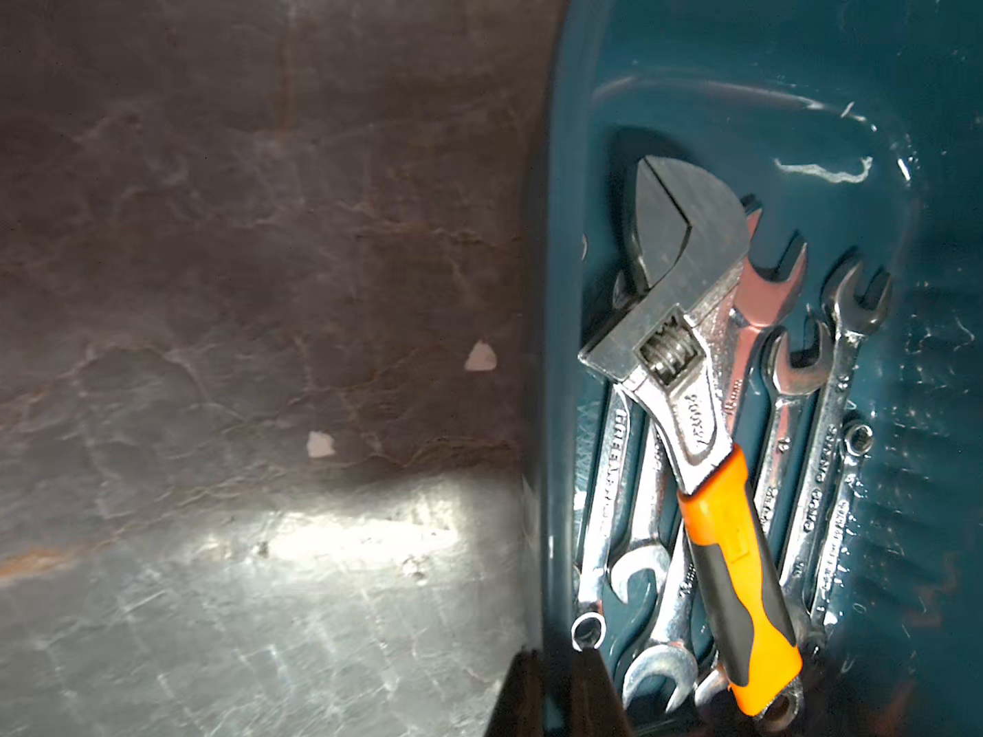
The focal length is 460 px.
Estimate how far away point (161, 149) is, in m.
0.10
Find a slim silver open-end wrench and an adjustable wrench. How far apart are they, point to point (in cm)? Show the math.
Slim silver open-end wrench: pixel (856, 442), depth ≈ 18.0 cm
Adjustable wrench: pixel (654, 353), depth ≈ 13.4 cm
Difference in the image plane ≈ 9.2 cm
Depth difference = 18.0 − 13.4 = 4.6 cm
Distance = √(difference in the image plane² + depth difference²) = √(9.2² + 4.6²) = 10.3 cm
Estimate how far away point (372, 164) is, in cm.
11.3
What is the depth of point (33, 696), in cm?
11.7
